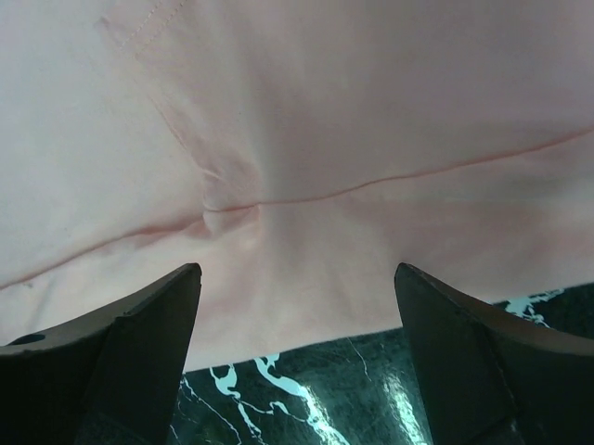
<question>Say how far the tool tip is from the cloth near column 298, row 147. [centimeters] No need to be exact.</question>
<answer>5 cm</answer>
